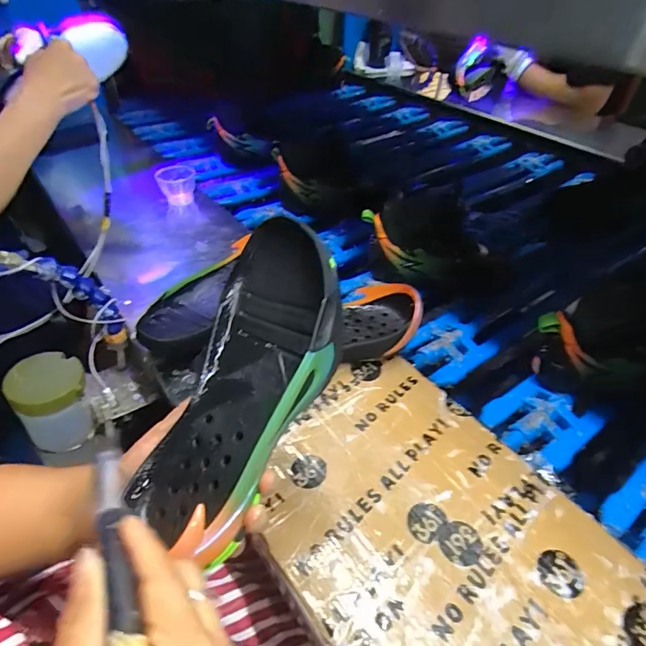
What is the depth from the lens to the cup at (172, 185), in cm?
78.8
